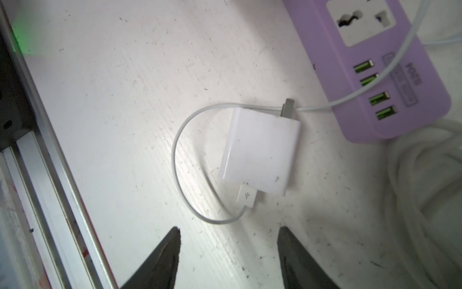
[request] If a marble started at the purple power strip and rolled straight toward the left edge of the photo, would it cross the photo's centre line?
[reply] yes
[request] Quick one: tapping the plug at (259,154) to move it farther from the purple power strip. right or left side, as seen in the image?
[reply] right
